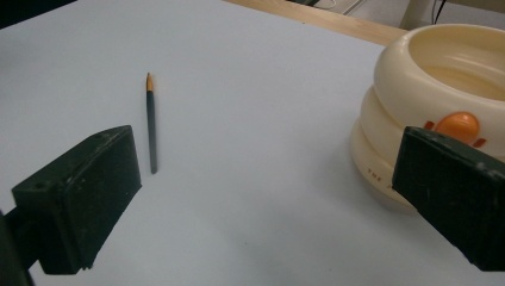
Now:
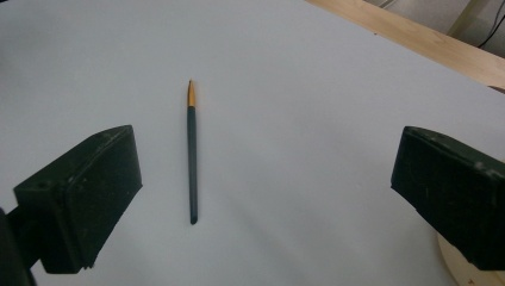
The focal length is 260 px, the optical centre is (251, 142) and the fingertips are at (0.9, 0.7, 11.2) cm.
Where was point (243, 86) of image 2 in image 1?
[194, 73]
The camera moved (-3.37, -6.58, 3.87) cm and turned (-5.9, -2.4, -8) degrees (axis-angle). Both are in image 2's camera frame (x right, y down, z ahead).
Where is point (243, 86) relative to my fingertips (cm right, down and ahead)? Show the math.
Match in image 1: (194, 73)
Lens distortion: small
Corrected for the turn = (194, 73) rotated by (5.9, 2.4, 8) degrees = (216, 37)
Shift in y = 37 - 86 = -49 px
Pixels from centre = 37 - 142 = -105 px
Depth = (focal length * move down - pixels from centre * move ahead) / shift = (260 * (-6.58) - (-105) * 3.87) / (-49) = (-1710.8 - (-406.35)) / (-49) = -1304.45 / (-49) = 26.6 cm
Right of the camera = (x - centre x) * depth / focal length = (243 - 251) * 26.6 / 260 = -0.8 cm
Down from the camera = (y - centre y) * depth / focal length = (86 - 142) * 26.6 / 260 = -5.7 cm
Offset = (right, down, depth) - fingertips = (-0.8, -5.7, 26.6) - (0.9, 0.7, 11.2) = (-1.7, -6.4, 15.4) cm
If I closed now, would that point be between the fingertips? no
